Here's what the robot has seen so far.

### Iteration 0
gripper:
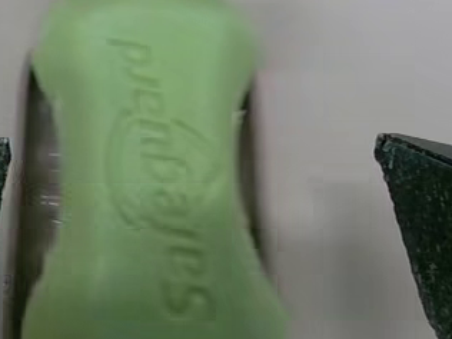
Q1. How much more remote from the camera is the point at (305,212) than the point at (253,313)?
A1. The gap is 21mm.

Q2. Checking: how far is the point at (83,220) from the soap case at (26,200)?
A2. I get 26mm.

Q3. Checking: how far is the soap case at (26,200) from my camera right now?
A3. About 113mm.


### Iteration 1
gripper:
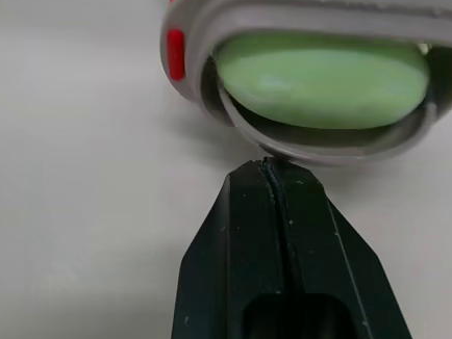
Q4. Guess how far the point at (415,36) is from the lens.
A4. It's about 79mm away.

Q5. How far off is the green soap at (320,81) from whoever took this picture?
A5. Around 83mm.

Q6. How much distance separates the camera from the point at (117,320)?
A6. Roughly 102mm from the viewpoint.

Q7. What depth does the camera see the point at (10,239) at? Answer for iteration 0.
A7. That's 110mm.

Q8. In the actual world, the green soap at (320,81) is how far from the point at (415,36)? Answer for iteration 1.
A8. Estimated: 20mm.

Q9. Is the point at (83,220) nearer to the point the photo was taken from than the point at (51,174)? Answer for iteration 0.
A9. yes

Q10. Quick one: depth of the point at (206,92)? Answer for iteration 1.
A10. 96mm, roughly.

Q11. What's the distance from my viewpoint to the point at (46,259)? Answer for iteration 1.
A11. That's 105mm.

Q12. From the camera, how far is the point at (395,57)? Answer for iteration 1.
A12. 84mm from the camera.

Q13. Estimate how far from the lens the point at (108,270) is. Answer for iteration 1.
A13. Around 106mm.

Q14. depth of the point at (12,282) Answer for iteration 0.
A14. The depth is 107mm.

